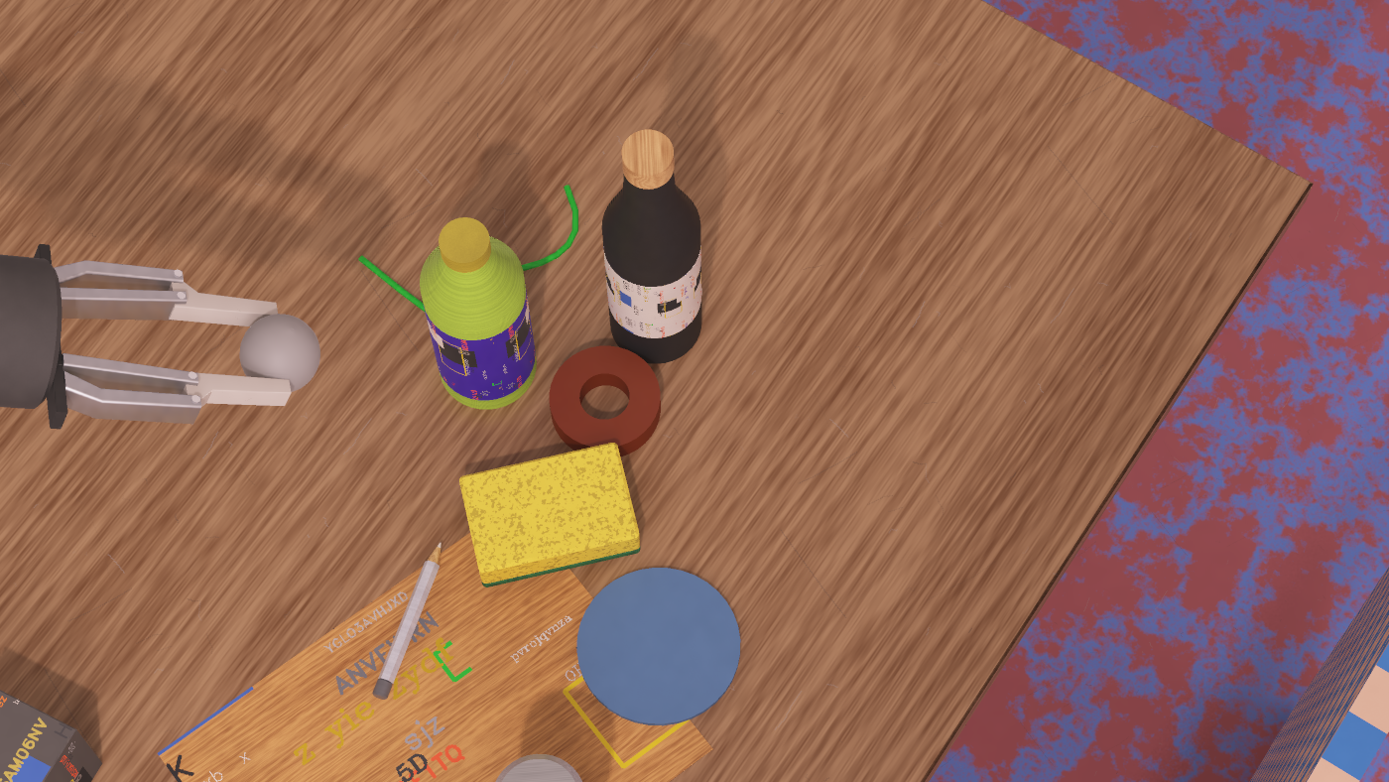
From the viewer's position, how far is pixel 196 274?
178.4cm

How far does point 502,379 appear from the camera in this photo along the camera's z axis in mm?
1706

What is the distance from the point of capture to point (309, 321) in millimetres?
1769

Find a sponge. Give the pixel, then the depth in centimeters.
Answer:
[550, 514], 168.1 centimeters

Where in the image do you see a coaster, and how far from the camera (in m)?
(658, 646), 1.674 m

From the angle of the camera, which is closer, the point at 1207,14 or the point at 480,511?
the point at 480,511

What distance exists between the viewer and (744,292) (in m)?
1.775

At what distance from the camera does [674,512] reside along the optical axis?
67.48 inches

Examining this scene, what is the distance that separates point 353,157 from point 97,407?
1.578 feet

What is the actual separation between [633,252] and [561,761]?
0.312 meters

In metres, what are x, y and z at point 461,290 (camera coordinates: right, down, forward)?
(-0.139, -0.060, 1.611)

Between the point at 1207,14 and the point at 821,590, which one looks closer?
the point at 821,590

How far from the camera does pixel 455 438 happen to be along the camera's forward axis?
1.736m

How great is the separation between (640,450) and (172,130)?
1.295 ft

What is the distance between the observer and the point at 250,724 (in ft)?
5.446

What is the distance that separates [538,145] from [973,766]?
99.0 centimetres

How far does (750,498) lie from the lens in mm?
1717

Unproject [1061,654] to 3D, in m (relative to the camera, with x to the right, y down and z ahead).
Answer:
(0.355, 0.255, 2.618)

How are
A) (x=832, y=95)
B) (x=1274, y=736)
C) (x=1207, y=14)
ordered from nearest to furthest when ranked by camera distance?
(x=832, y=95)
(x=1274, y=736)
(x=1207, y=14)
